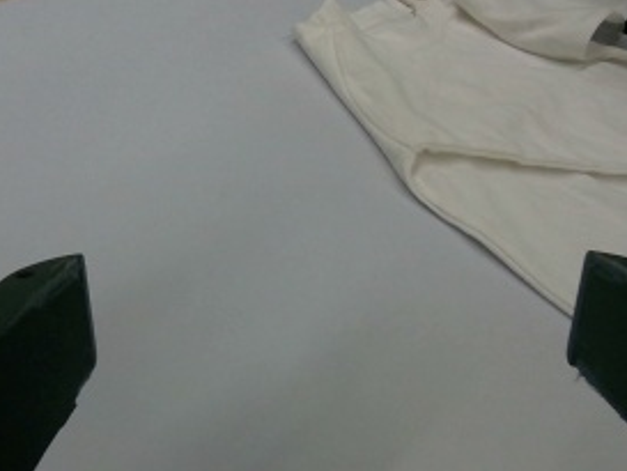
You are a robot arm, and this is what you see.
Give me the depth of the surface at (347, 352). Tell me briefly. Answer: 19.0 centimetres.
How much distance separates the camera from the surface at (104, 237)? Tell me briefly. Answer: Roughly 20.7 centimetres from the viewpoint.
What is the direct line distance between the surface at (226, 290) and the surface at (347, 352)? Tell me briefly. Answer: Somewhere around 5.4 centimetres.
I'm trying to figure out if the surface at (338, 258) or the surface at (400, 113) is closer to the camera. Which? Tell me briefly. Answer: The surface at (338, 258) is closer to the camera.
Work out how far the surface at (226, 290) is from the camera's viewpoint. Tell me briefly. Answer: 20.0 centimetres.
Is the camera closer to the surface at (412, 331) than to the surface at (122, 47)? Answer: yes
